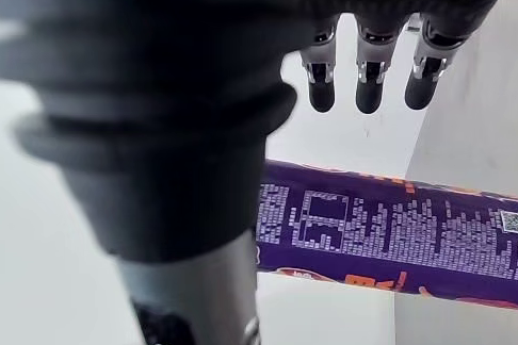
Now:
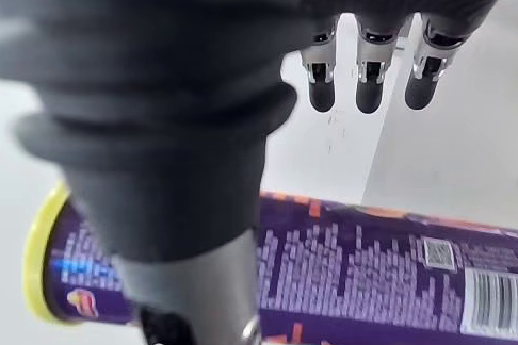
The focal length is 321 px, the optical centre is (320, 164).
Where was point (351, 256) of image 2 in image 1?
[443, 223]
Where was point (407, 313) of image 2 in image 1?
[489, 266]
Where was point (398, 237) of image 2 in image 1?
[479, 210]
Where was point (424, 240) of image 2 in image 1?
[501, 212]
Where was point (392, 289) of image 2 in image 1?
[477, 248]
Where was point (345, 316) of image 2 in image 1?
[440, 267]
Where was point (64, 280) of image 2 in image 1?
hidden
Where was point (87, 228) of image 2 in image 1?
hidden
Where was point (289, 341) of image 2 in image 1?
[394, 285]
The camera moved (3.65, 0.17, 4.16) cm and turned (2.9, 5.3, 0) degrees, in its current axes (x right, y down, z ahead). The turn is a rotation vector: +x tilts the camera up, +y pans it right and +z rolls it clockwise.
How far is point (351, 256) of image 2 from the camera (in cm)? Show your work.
In image 1: (443, 223)
Lens distortion: small
Without the rotation = (443, 223) rotated by (-2.9, -5.3, 0) degrees = (411, 238)
Disparity in x = 411 - 351 = 60 px
Pixels from centre = 411 - 320 = 91 px
Depth = (focal length × move right - pixels from centre × move ahead) / disparity = (321 × 3.65 - 91 × 4.16) / 60 = (1171.65 - 378.56) / 60 = 793.09 / 60 = 13.2 cm
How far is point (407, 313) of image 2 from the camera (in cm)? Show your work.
In image 1: (489, 266)
Lens distortion: small
Without the rotation = (489, 266) rotated by (-2.9, -5.3, 0) degrees = (455, 279)
Disparity in x = 455 - 407 = 48 px
Pixels from centre = 455 - 320 = 135 px
Depth = (focal length × move right - pixels from centre × move ahead) / disparity = (321 × 3.65 - 135 × 4.16) / 48 = (1171.65 - 561.6) / 48 = 610.05 / 48 = 12.7 cm
